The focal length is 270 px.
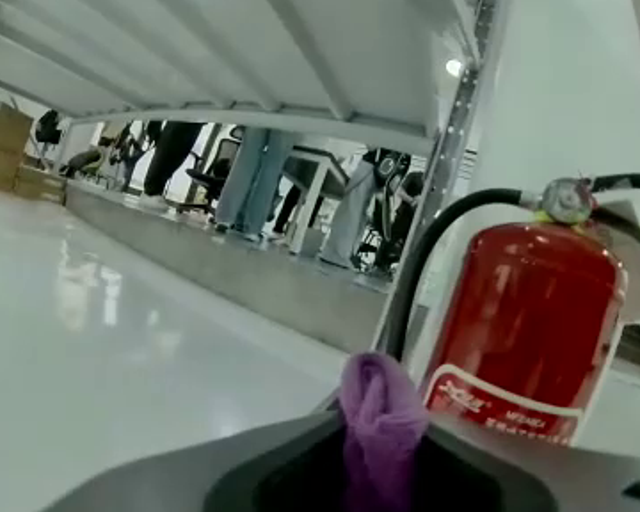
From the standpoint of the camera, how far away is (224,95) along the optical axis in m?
0.561

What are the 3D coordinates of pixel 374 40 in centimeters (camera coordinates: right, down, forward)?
(5.3, -26.3, 27.5)

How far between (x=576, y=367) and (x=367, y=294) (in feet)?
1.181

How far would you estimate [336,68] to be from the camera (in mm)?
368

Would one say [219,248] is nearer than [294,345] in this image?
No

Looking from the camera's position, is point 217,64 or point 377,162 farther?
point 377,162

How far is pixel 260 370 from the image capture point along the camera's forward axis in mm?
312

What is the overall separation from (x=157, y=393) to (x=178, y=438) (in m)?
0.060

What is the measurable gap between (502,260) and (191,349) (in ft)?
1.128

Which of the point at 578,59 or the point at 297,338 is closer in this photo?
the point at 578,59

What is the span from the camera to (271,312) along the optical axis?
0.533 m

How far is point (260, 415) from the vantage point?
22.4 centimetres

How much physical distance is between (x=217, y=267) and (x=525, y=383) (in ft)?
1.970

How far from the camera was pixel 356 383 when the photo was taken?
0.097 m

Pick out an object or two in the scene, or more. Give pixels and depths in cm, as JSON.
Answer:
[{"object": "upright fire extinguisher", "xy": [530, 329], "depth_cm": 11.6}, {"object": "cloth", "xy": [383, 493], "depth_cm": 7.4}]

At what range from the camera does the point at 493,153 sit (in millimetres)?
246

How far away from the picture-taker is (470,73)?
15.83 inches

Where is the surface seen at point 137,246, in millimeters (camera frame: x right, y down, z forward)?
(-540, -35, 752)
